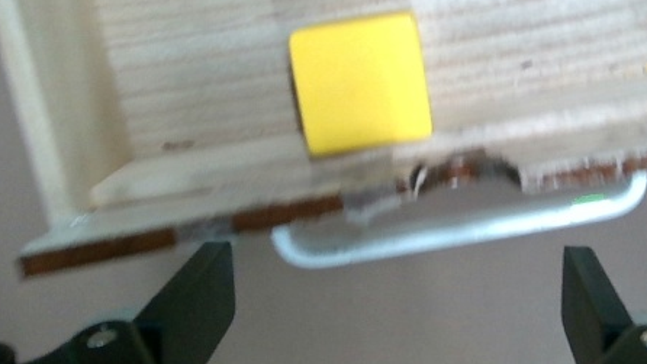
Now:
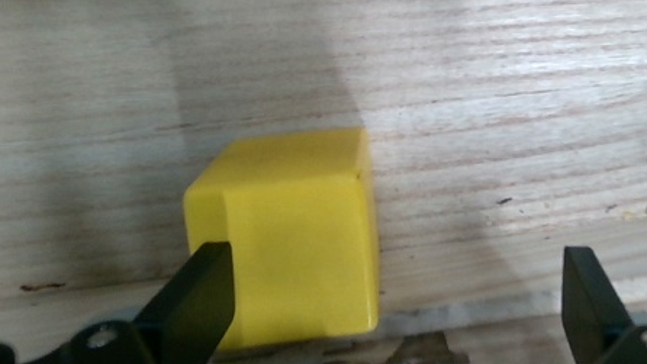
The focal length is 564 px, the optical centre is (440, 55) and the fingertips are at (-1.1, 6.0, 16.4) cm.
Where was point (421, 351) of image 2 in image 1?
[466, 153]
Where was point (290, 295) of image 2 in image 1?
[367, 107]
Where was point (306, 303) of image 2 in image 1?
[379, 113]
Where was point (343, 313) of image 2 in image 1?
[406, 120]
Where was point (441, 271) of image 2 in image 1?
[479, 113]
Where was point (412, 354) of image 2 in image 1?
[460, 155]
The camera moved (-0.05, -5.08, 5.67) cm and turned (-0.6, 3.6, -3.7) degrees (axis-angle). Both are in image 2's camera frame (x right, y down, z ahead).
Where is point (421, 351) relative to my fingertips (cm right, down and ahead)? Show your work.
Same point in image 1: (466, 153)
Lens distortion: small
Without the rotation = (466, 153) rotated by (0.6, -3.6, 3.7) degrees = (424, 147)
Shift in y = 147 − 351 = -204 px
Pixels from centre = 147 − 55 = 92 px
Depth = (focal length × move down − pixels from centre × move ahead) ÷ shift = (564 × (-5.08) − 92 × 5.67) ÷ (-204) = (-2865.12 − 521.64) ÷ (-204) = -3386.76 ÷ (-204) = 16.6 cm
Right of the camera = (x − centre x) × depth ÷ focal length = (421 − 440) × 16.6 ÷ 564 = -0.6 cm
Down from the camera = (y − centre y) × depth ÷ focal length = (351 − 55) × 16.6 ÷ 564 = 8.7 cm
Offset = (right, down, depth) − fingertips = (-0.6, 8.7, 16.6) − (-1.1, 6.0, 16.4) = (0.5, 2.7, 0.2) cm
Between the fingers? no
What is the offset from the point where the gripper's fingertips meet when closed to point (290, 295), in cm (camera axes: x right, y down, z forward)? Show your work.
Same point in image 1: (367, 107)
Lens distortion: small
Without the rotation = (367, 107) rotated by (0.6, -3.6, 3.7) degrees = (328, 96)
Shift in y = 96 − 295 = -199 px
Pixels from centre = 96 − 55 = 41 px
Depth = (focal length × move down − pixels from centre × move ahead) ÷ shift = (564 × (-5.08) − 41 × 5.67) ÷ (-199) = (-2865.12 − 232.47) ÷ (-199) = -3097.59 ÷ (-199) = 15.6 cm
Right of the camera = (x − centre x) × depth ÷ focal length = (290 − 440) × 15.6 ÷ 564 = -4.1 cm
Down from the camera = (y − centre y) × depth ÷ focal length = (295 − 55) × 15.6 ÷ 564 = 6.6 cm
Offset = (right, down, depth) − fingertips = (-4.1, 6.6, 15.6) − (-1.1, 6.0, 16.4) = (-3.0, 0.6, -0.8) cm
Between the fingers? maybe
